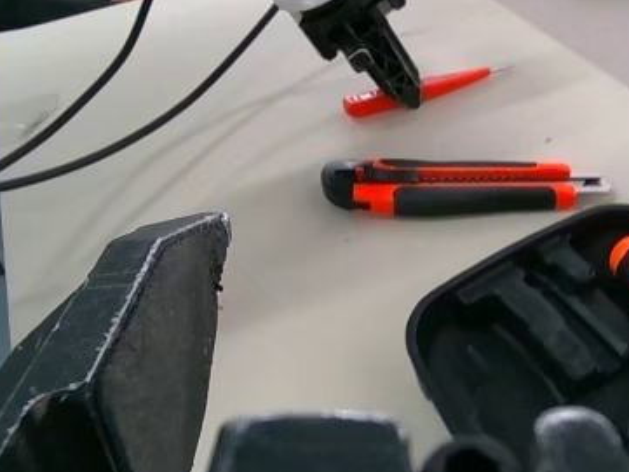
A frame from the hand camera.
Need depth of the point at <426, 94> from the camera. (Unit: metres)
The camera is 0.440 m from the point at <426, 94>.
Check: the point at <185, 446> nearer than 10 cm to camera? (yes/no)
Yes
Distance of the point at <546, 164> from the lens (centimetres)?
The point at <546, 164> sits about 35.9 cm away.
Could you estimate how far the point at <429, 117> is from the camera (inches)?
Maybe 16.9 in.
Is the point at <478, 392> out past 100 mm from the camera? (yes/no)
Yes
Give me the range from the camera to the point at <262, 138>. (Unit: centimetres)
Close to 43.8 cm.
